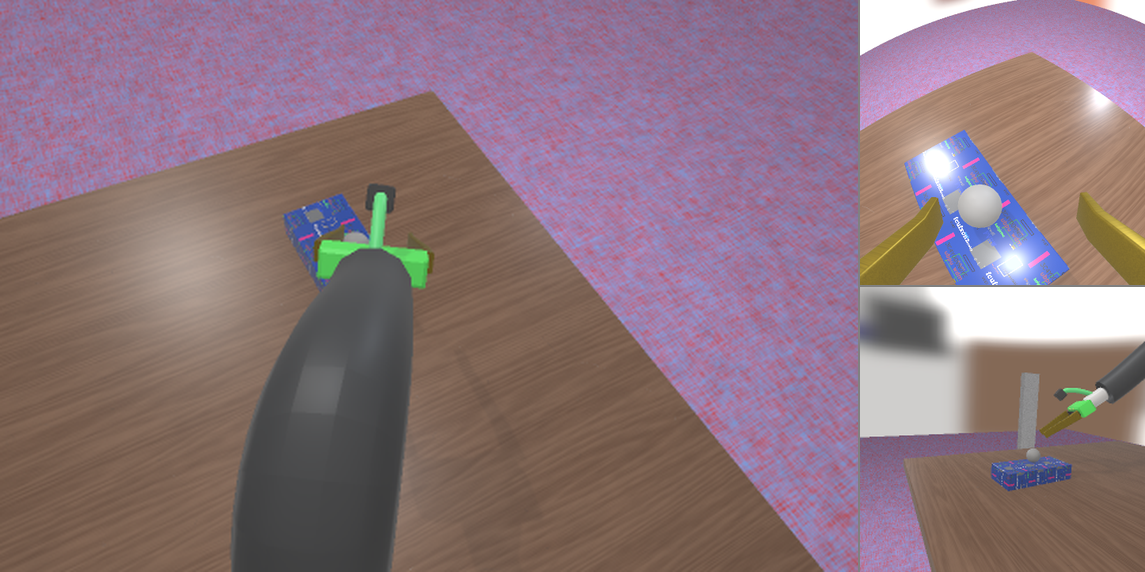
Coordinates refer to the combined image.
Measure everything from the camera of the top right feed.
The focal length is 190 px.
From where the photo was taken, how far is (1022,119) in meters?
0.318

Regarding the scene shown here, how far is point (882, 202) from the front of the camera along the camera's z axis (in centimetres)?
24.5

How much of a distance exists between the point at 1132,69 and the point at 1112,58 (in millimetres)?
256

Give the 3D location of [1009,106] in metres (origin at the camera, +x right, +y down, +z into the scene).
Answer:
(0.013, -0.064, 0.343)

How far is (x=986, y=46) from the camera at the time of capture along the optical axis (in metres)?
2.133

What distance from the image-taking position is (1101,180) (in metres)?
0.234

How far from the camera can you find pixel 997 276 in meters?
0.143

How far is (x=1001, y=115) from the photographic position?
1.085 feet

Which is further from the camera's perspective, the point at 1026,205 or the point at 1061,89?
the point at 1061,89

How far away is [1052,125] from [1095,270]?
0.721 feet

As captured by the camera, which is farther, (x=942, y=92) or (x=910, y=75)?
(x=910, y=75)

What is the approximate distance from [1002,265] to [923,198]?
4.38 inches

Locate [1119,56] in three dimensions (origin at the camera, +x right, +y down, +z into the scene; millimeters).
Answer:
(1340, -986, 1798)

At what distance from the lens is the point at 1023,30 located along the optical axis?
241.8 cm

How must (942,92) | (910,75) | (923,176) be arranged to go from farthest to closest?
(910,75) → (942,92) → (923,176)

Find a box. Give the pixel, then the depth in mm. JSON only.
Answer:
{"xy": [986, 248], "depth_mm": 161}

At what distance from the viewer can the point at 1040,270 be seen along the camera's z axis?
0.142 metres

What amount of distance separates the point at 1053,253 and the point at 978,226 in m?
0.072

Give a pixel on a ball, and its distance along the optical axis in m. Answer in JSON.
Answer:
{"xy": [979, 206], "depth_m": 0.149}
